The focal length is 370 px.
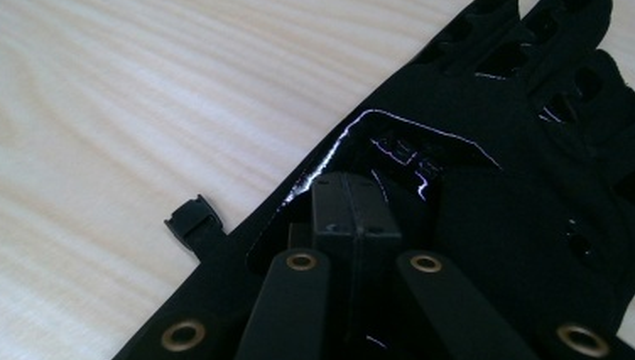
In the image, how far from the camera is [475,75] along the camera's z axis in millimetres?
127

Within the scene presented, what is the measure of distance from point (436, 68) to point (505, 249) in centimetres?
6.8

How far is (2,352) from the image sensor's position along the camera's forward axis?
0.100m

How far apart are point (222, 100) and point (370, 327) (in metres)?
0.096

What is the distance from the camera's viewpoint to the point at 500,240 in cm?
9.3

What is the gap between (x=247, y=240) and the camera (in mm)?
91

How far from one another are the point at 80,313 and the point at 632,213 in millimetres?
155

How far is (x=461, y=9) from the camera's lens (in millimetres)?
159

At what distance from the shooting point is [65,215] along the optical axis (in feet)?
0.378

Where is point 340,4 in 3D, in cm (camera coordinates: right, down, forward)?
(1.0, -7.6, 15.7)

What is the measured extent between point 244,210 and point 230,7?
0.090m

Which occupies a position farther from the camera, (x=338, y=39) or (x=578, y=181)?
(x=338, y=39)

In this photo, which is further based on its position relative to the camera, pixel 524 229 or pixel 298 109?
pixel 298 109

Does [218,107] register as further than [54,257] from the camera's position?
Yes

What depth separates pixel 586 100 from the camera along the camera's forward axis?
122 mm

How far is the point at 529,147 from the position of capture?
0.354 ft

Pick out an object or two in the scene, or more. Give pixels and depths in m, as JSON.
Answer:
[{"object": "black glove", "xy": [488, 168], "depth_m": 0.106}]

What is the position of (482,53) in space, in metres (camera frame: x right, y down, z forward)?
(0.059, -0.046, 0.133)
